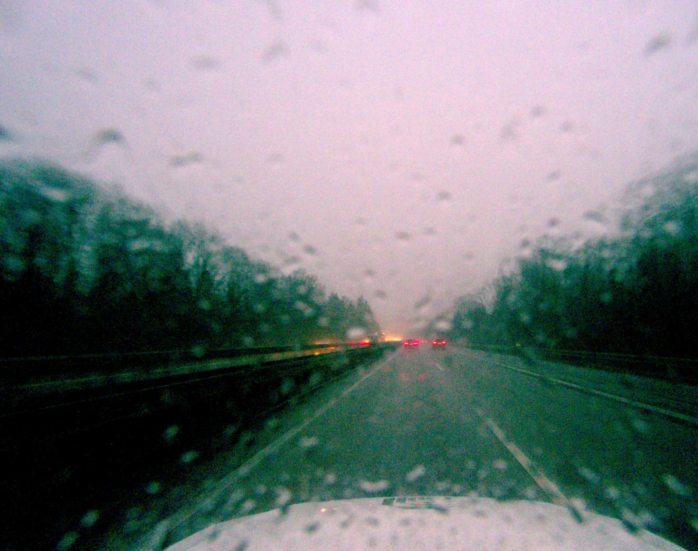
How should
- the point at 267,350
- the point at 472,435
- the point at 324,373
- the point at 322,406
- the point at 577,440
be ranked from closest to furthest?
the point at 577,440, the point at 472,435, the point at 322,406, the point at 267,350, the point at 324,373

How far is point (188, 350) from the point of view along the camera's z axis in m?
8.13

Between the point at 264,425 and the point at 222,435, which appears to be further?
the point at 264,425

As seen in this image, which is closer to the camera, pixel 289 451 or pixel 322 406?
pixel 289 451

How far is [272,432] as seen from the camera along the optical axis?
700 cm

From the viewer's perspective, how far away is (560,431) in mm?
6135

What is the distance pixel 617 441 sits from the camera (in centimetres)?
535

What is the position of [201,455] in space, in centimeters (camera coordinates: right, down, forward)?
(-200, 243, 587)

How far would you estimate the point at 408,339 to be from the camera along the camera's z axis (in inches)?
2144

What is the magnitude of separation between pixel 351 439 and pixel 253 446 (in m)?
1.39

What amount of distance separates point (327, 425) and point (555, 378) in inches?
421

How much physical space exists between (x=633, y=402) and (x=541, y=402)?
2209mm

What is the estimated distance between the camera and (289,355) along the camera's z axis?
15.0 meters

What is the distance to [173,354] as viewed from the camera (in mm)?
7566

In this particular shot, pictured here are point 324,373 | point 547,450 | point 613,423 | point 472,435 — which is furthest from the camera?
point 324,373

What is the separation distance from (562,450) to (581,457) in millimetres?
396

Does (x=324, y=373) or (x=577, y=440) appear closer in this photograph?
(x=577, y=440)

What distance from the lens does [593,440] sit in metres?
5.49

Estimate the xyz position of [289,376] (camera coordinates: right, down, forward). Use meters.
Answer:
(-2.09, 3.52, 15.12)

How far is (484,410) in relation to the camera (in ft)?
26.9

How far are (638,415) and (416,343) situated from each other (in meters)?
47.8

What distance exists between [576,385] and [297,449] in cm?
1037

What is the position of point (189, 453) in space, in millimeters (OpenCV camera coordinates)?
(-2097, 2322, 5728)
